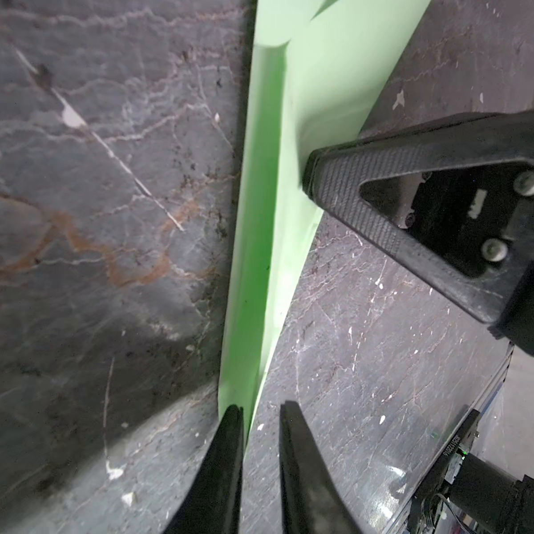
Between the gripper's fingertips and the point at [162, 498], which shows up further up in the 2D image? the gripper's fingertips
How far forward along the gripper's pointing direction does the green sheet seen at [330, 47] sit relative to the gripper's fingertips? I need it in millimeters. approximately 61 millimeters
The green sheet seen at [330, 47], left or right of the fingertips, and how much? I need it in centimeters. right 2.5 centimeters
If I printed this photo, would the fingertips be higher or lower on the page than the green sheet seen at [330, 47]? lower
